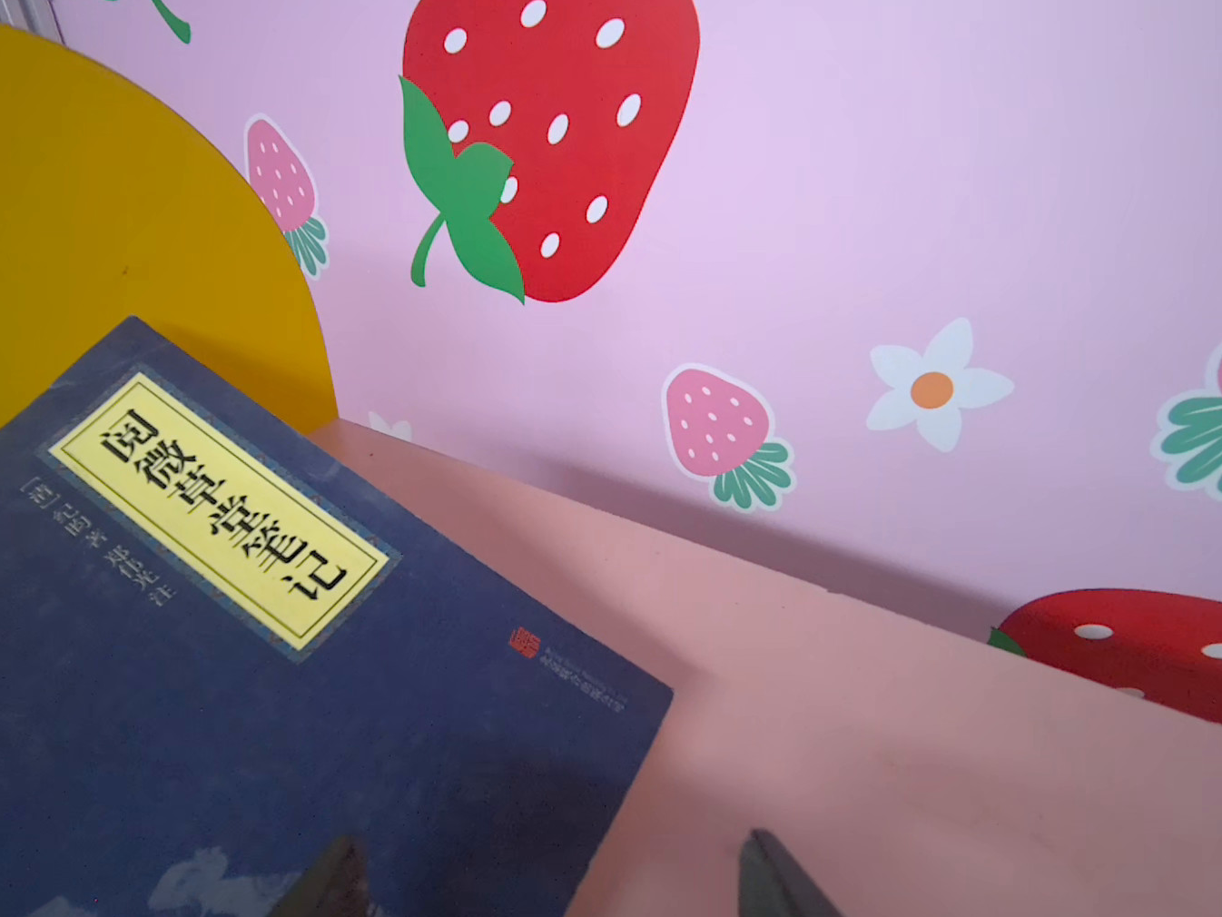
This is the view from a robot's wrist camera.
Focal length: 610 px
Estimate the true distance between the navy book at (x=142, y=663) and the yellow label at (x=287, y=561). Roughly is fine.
Approximately 4 cm.

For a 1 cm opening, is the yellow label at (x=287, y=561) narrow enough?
No.

